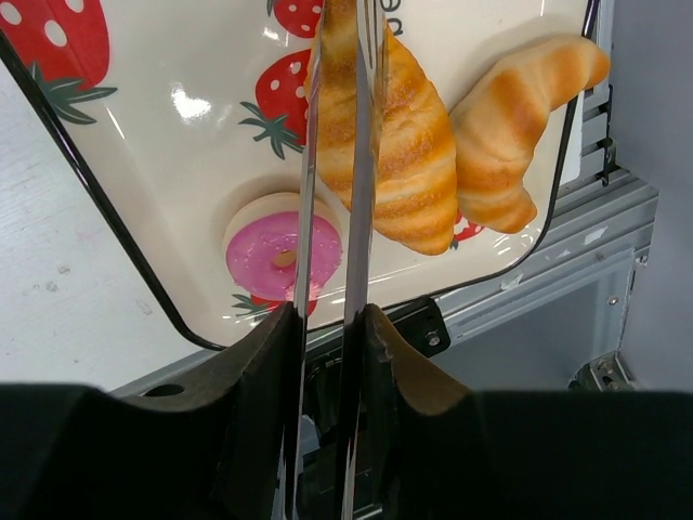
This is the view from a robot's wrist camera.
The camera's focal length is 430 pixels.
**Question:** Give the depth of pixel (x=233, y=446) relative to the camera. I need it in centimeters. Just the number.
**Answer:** 6.4

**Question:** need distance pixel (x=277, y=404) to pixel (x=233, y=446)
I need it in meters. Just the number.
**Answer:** 0.040

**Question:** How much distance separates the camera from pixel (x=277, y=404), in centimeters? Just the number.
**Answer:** 10.4

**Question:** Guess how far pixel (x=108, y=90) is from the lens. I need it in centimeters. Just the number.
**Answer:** 19.0

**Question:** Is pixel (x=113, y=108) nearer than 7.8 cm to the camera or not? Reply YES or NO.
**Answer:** NO.

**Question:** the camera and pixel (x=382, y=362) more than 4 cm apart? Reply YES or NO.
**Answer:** YES.

